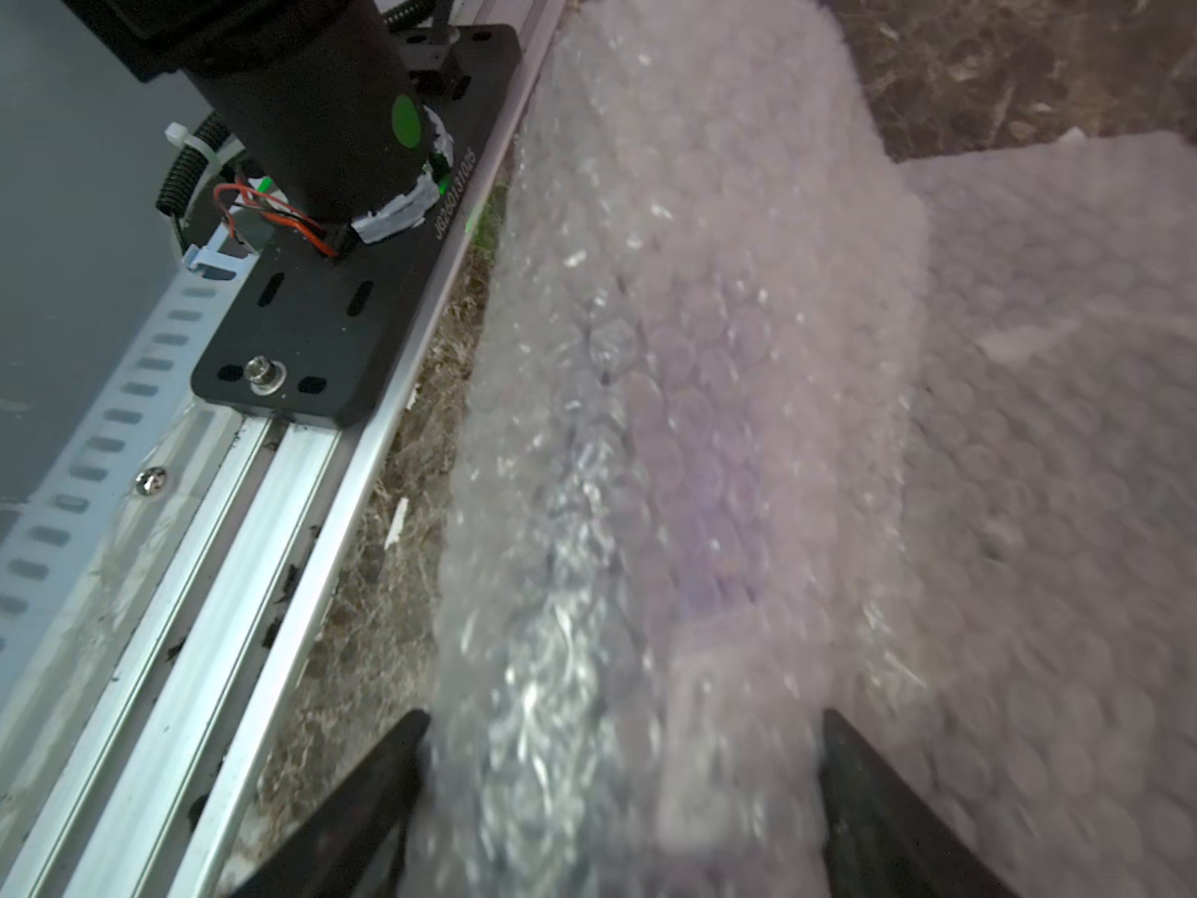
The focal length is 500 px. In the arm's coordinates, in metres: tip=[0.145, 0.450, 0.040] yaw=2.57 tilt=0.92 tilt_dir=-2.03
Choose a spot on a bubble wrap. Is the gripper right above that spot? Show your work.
Bubble wrap: pixel (1112, 731)
Spot straight below the gripper: (619, 737)
Gap right in the image ≈ 0.105 m
Gap up in the image ≈ 0.002 m
Image right, in the arm's axes = (cos(yaw), sin(yaw)) = (cos(2.57), sin(2.57)) = (-0.841, 0.541)
Image up, in the arm's axes = (-sin(yaw), cos(yaw)) = (-0.541, -0.841)
Move = gap right · image right + gap up · image up = 0.105 · (-0.841, 0.541) + 0.002 · (-0.541, -0.841) = (-0.089, 0.055) m
Target = tip + move = (0.145, 0.450) + (-0.089, 0.055) = (0.056, 0.505) m
Length of the move = √((-0.089)² + 0.055²) = 0.105 m
Lined up (within 0.02 m)? 0.105 ≥ 0.02, so no
